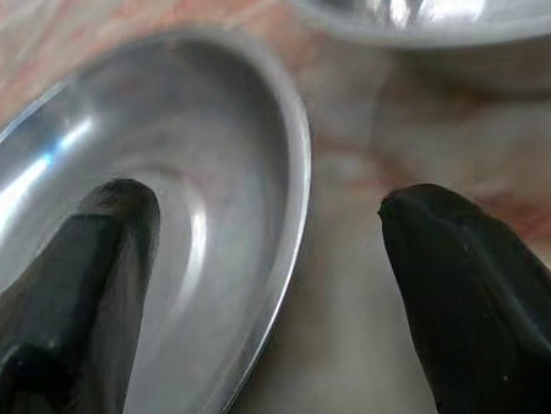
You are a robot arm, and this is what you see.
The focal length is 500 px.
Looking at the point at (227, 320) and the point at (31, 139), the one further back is the point at (31, 139).
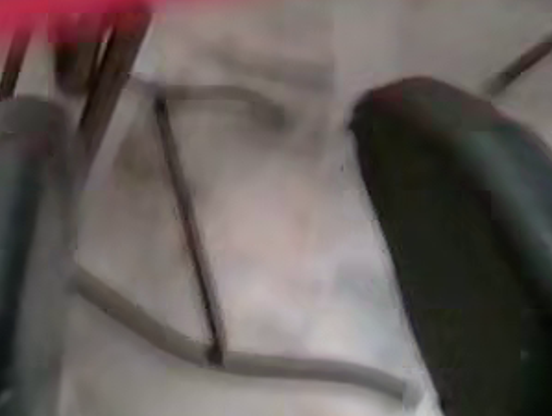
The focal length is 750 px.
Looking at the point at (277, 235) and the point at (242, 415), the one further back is the point at (277, 235).
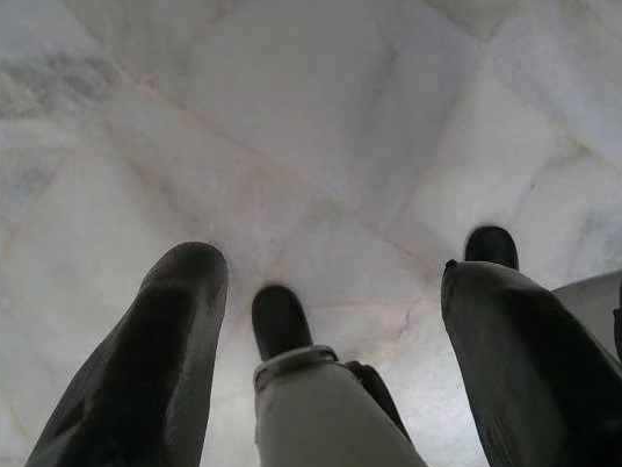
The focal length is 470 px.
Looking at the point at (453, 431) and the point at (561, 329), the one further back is the point at (453, 431).
